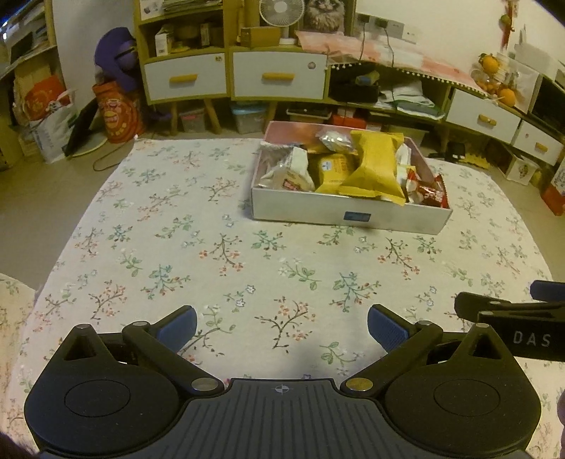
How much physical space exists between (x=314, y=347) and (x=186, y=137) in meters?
1.182

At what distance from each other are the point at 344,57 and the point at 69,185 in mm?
1306

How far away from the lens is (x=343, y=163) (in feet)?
1.078

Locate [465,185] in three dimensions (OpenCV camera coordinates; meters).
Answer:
(0.345, -0.111, 0.406)

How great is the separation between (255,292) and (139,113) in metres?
1.288

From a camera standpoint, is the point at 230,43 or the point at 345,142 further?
the point at 230,43

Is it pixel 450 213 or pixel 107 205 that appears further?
pixel 107 205

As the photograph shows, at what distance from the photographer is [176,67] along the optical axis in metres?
0.832

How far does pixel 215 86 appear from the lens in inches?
35.93

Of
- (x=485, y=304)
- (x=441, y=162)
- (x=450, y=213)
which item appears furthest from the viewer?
(x=441, y=162)

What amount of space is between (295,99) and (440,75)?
0.640 meters

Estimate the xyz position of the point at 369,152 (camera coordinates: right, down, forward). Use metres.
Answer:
(0.097, -0.103, 0.274)

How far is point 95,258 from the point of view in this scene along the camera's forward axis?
27.7cm

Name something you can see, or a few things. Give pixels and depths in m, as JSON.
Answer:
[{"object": "flowered tablecloth", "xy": [211, 254], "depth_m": 0.289}, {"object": "white box", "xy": [300, 208], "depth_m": 0.302}, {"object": "big yellow bag", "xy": [376, 165], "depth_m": 0.266}]

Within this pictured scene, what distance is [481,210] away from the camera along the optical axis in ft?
1.182

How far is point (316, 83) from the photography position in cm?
89.6

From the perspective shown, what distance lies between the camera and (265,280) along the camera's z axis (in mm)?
269

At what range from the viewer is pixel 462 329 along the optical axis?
22.6 centimetres
